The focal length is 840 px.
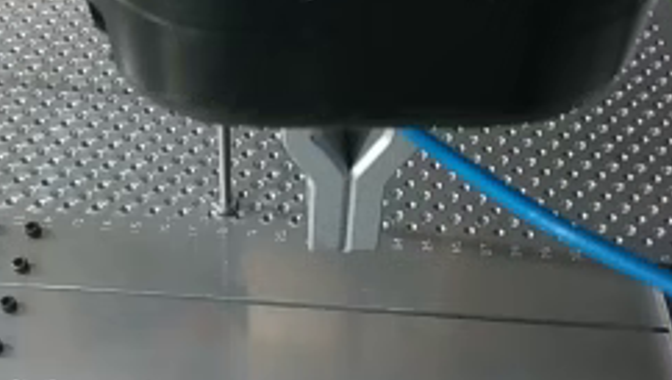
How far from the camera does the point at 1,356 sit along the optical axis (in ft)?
1.633

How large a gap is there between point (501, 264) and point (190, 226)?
8.33 inches

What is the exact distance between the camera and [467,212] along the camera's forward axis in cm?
60.4

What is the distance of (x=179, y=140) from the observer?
629mm

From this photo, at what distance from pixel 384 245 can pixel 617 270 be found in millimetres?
155

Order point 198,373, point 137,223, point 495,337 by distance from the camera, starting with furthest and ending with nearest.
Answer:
1. point 137,223
2. point 495,337
3. point 198,373

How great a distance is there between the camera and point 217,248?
1.853 ft

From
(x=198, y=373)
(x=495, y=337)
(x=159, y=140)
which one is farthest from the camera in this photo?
(x=159, y=140)

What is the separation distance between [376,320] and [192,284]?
0.394 ft

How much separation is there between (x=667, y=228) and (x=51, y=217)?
16.82 inches

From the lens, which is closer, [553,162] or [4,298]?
[4,298]

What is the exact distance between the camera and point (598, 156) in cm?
65.1

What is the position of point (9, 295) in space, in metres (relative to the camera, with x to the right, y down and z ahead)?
(-0.208, 0.067, 0.526)

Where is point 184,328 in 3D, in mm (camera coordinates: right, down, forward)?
(-94, 87, 521)

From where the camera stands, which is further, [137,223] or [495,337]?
[137,223]

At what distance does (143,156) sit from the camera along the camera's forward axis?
2.014 feet

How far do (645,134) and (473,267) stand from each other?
200 millimetres

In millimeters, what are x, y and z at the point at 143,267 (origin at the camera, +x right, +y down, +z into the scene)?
(-127, 51, 549)

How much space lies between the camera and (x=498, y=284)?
56.4cm

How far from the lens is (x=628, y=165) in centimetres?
64.7

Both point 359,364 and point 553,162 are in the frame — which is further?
point 553,162

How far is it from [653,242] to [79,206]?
0.397m

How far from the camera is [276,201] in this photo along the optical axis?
596 millimetres
